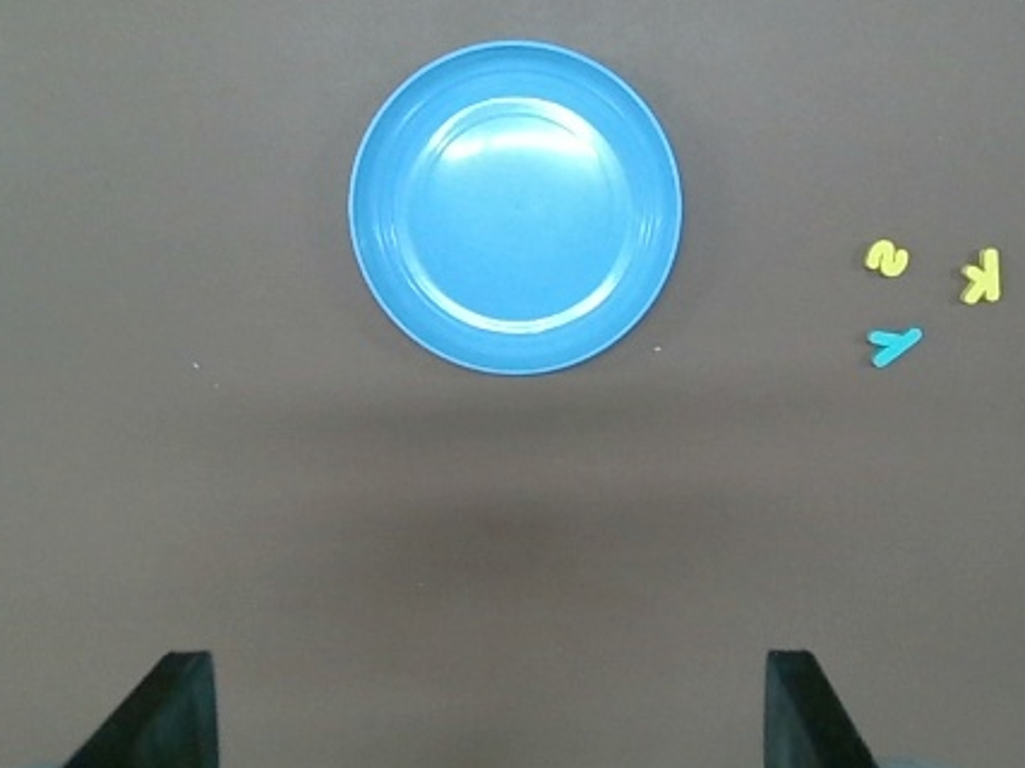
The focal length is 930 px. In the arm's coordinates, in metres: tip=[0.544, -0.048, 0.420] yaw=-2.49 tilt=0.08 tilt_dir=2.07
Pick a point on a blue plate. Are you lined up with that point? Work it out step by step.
Blue plate: pixel (514, 202)
Where the gripper would land: (543, 310)
Gap right in the image: about -0.016 m
Gap up in the image: about 0.066 m
Image right, in the arm's axes = (cos(yaw), sin(yaw)) = (cos(-2.49), sin(-2.49)) = (-0.795, -0.606)
Image up, in the arm's axes = (-sin(yaw), cos(yaw)) = (0.606, -0.795)
Move = gap right * image right + gap up * image up = -0.016 * (-0.795, -0.606) + 0.066 * (0.606, -0.795) = (0.053, -0.043) m
New position = tip + move = (0.544, -0.048) + (0.053, -0.043) = (0.597, -0.091) m
Distance to move = sqrt(0.053^2 + (-0.043)^2) = 0.068 m
Lined up (within 0.02 m)? 0.068 >= 0.02, so no
